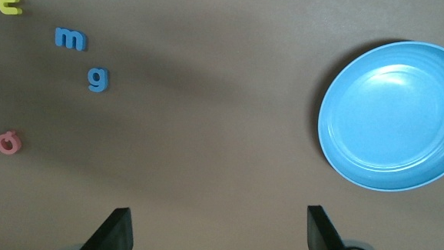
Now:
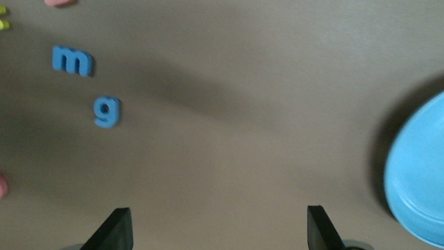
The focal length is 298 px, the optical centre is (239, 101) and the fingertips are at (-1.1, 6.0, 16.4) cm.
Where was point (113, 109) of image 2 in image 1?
[103, 77]
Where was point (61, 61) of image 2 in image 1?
[61, 39]
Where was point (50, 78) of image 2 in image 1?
[52, 51]
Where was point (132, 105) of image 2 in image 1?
[119, 75]
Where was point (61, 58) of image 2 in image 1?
[61, 36]
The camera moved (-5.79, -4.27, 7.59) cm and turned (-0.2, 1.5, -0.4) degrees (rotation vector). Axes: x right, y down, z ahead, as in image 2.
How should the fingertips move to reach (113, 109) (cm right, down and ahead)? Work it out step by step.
In image 1: (103, 77)
Lens distortion: small
Without the rotation = (103, 77) rotated by (0.2, -1.5, 0.4) degrees = (94, 75)
Shift in y = 75 - 109 = -34 px
Pixels from centre = 75 - 101 = -26 px
Depth = (focal length * move down - pixels from centre * move ahead) / shift = (298 * (-4.27) - (-26) * 7.59) / (-34) = (-1272.46 - (-197.34)) / (-34) = -1075.12 / (-34) = 31.6 cm
Right of the camera = (x - centre x) * depth / focal length = (113 - 239) * 31.6 / 298 = -13.4 cm
Down from the camera = (y - centre y) * depth / focal length = (109 - 101) * 31.6 / 298 = 0.8 cm
From the fingertips = (right, down, depth) - fingertips = (-13.4, 0.8, 31.6) - (-1.1, 6.0, 16.4) = (-12.3, -5.2, 15.2) cm
Is that point where the fingertips would close? no
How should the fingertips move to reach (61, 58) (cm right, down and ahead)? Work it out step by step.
In image 1: (61, 36)
Lens distortion: small
Without the rotation = (61, 36) rotated by (0.2, -1.5, 0.4) degrees = (51, 33)
Shift in y = 33 - 58 = -25 px
Pixels from centre = 33 - 101 = -68 px
Depth = (focal length * move down - pixels from centre * move ahead) / shift = (298 * (-4.27) - (-68) * 7.59) / (-25) = (-1272.46 - (-516.12)) / (-25) = -756.34 / (-25) = 30.3 cm
Right of the camera ≈ -18.4 cm
Down from the camera ≈ -4.4 cm
From the fingertips = (right, down, depth) - fingertips = (-18.4, -4.4, 30.3) - (-1.1, 6.0, 16.4) = (-17.3, -10.4, 13.9) cm
Is that point where the fingertips would close? no
